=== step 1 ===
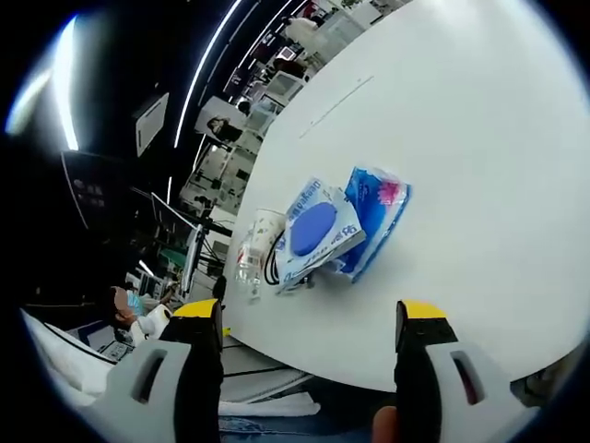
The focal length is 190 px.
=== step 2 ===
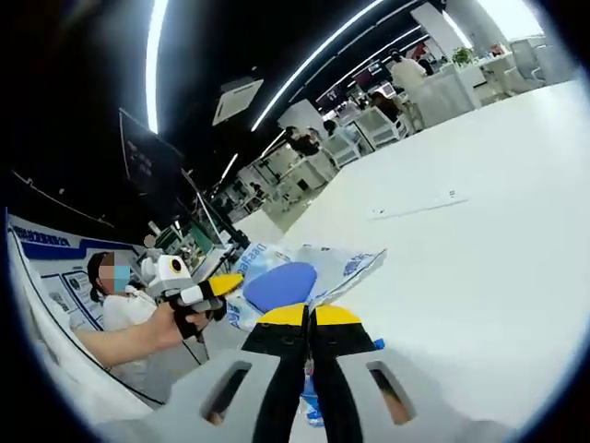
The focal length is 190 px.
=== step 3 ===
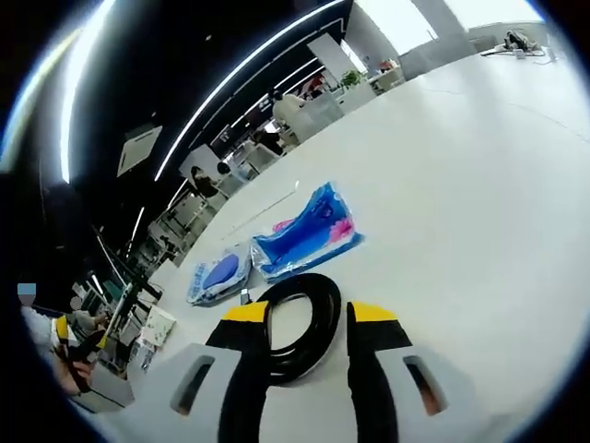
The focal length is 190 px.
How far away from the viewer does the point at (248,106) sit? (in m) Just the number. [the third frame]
4.826
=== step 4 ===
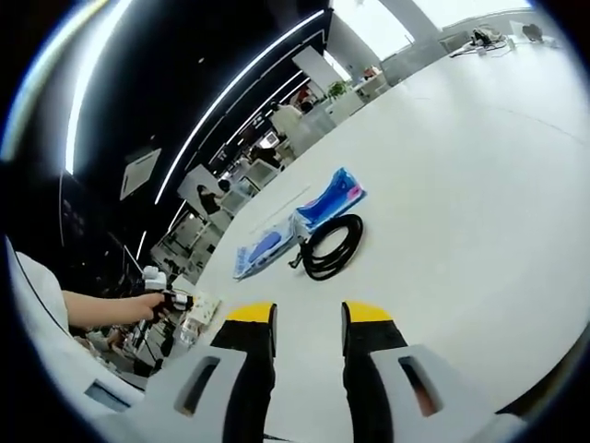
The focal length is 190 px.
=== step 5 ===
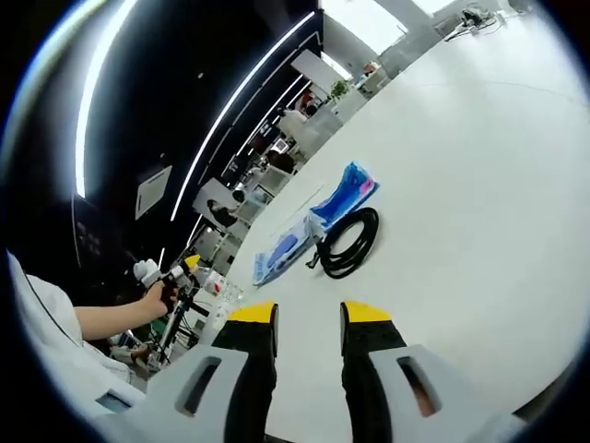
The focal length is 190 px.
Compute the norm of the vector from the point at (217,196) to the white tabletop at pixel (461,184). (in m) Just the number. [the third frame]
3.840
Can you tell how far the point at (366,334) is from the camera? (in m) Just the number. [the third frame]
0.073
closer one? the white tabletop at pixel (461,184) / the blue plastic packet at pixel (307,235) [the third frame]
white tabletop
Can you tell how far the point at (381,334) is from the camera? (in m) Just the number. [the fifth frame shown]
0.070
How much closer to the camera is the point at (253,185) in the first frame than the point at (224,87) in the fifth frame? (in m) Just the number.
2.104
